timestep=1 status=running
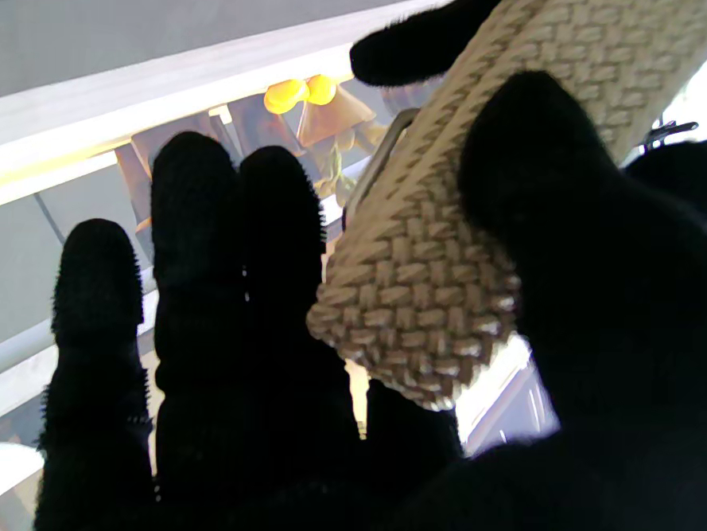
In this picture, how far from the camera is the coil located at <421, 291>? Around 8.6 cm.
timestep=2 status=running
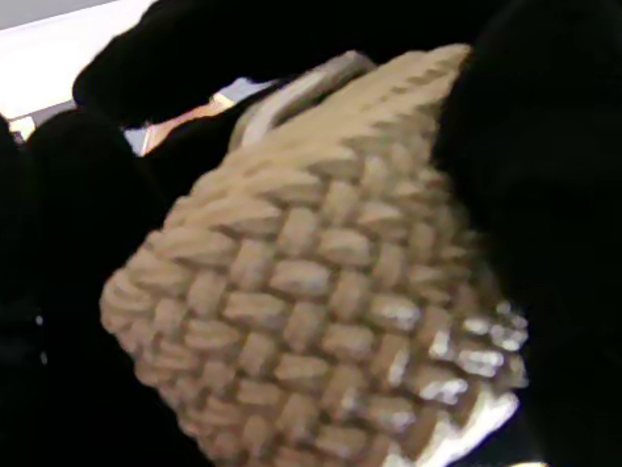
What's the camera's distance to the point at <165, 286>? Around 7.6 cm.
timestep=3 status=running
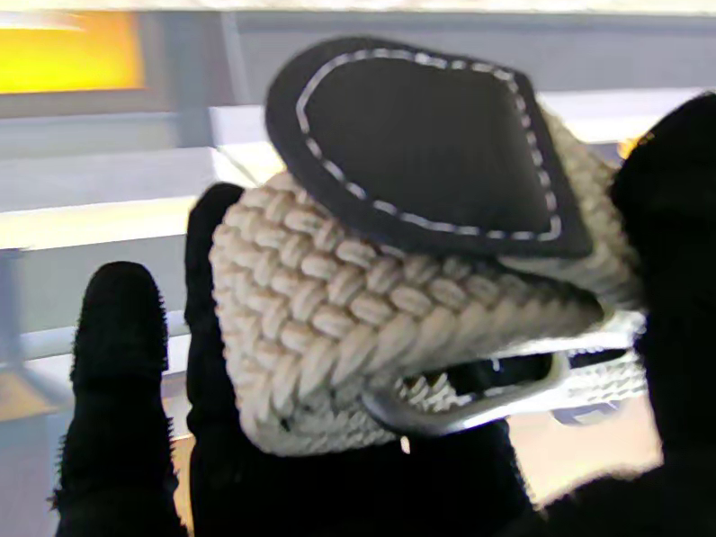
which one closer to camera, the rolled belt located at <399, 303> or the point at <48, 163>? The rolled belt located at <399, 303>.
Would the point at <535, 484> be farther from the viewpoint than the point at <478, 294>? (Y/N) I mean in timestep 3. Y.
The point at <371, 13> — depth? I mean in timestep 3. Around 42.9 cm.
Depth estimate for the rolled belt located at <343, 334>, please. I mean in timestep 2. Around 7.7 cm.
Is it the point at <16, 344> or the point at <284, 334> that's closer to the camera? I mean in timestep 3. The point at <284, 334>.
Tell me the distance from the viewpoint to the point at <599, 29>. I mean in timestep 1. Around 10.1 cm.
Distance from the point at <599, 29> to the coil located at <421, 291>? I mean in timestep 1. Around 7.0 cm.
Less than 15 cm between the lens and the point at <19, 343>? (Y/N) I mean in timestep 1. N.
